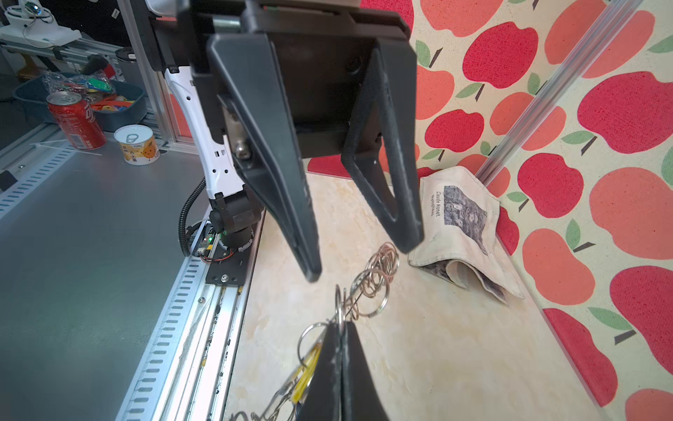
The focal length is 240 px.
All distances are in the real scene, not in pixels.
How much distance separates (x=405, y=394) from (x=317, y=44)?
0.506 metres

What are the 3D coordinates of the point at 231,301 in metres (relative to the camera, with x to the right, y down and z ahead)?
(-0.205, 0.178, 0.444)

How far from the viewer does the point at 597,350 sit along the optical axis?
0.514 meters

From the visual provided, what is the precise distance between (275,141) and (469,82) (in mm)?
721

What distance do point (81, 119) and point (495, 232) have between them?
1115 millimetres

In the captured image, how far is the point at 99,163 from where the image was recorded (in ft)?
1.877

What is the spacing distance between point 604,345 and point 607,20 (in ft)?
2.223

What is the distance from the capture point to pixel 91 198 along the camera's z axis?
510mm

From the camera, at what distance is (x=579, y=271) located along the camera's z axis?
56.0cm

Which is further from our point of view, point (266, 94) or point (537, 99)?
point (537, 99)

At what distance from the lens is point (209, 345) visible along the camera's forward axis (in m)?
0.394

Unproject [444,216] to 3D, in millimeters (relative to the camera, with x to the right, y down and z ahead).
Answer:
(273, 40, 620)

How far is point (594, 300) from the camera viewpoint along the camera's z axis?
528 mm

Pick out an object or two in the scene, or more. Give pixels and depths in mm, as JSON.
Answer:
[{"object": "folded cloth bag", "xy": [458, 204], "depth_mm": 658}]

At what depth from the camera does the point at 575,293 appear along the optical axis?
562 mm

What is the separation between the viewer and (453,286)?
0.582m

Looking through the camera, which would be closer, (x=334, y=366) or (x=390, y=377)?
(x=334, y=366)

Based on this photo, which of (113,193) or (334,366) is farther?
(113,193)
